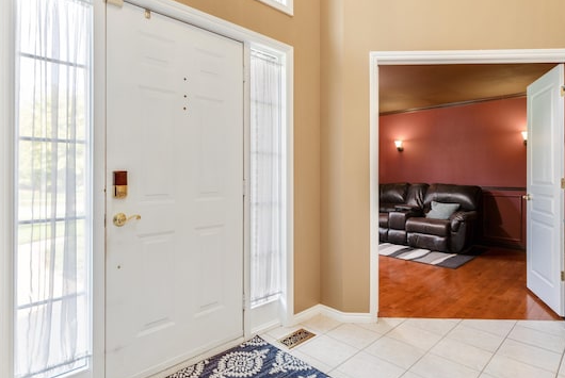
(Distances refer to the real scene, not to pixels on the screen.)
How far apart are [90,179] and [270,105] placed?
4.68 feet

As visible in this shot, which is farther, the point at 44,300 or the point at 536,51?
the point at 536,51

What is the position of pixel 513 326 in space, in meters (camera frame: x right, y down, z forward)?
(1.89, 1.12, 2.78)

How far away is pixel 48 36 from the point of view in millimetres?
1539

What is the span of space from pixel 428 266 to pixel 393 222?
1.27 metres

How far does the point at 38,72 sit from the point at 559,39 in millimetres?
3614

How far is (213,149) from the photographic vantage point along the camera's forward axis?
7.23 feet

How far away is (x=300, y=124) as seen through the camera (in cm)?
274

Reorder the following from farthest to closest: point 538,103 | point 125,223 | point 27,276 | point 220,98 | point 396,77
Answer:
point 396,77
point 538,103
point 220,98
point 125,223
point 27,276

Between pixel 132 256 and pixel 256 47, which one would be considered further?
pixel 256 47

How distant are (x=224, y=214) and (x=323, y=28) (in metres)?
1.87

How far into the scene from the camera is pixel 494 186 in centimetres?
576

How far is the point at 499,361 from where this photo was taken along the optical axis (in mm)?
2241

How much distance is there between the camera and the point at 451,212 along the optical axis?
536 centimetres

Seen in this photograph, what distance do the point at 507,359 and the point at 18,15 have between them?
3432 millimetres

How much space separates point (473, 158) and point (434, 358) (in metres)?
4.75

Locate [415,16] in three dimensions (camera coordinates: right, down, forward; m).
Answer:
(1.10, -1.44, 2.68)

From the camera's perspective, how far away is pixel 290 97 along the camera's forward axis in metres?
2.63

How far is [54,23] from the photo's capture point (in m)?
1.55

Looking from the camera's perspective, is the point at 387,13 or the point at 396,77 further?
the point at 396,77

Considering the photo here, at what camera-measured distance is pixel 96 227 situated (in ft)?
5.60

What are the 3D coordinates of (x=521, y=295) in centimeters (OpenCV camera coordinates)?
(248, 110, 350)

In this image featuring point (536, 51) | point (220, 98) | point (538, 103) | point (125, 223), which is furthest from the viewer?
point (538, 103)
